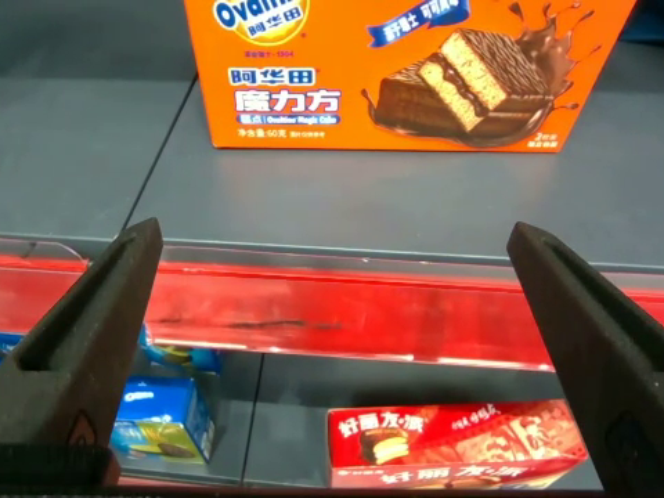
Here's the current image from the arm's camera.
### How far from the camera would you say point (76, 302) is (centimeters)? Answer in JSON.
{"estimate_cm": 8.5}

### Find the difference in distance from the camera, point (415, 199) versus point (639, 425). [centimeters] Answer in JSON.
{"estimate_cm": 14.9}

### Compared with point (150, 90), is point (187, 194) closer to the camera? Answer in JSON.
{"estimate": true}

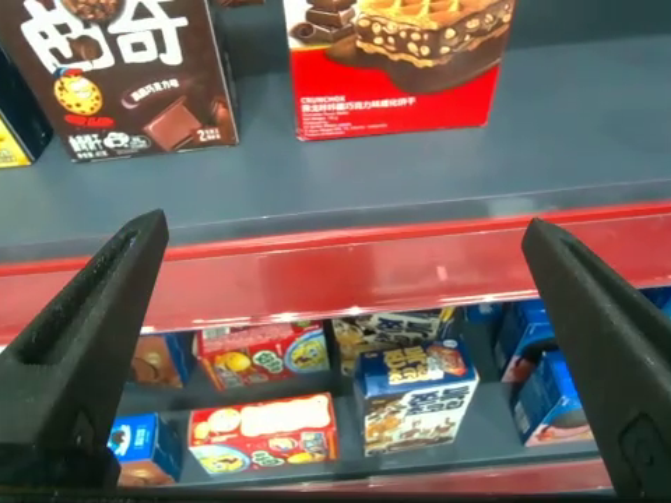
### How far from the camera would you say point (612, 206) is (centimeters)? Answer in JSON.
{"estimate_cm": 22.2}

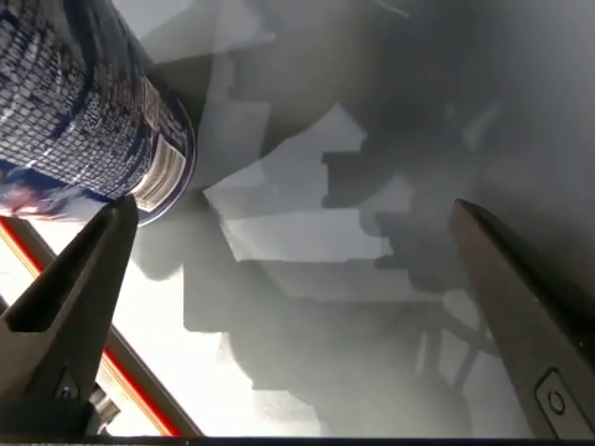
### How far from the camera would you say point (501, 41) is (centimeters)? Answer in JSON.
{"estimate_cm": 18.8}

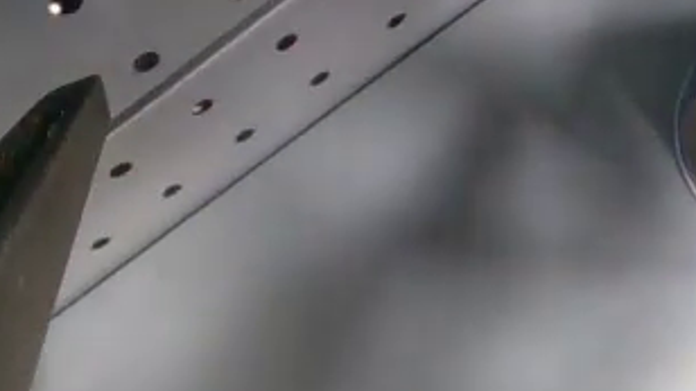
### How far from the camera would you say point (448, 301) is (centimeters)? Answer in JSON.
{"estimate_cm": 18.3}

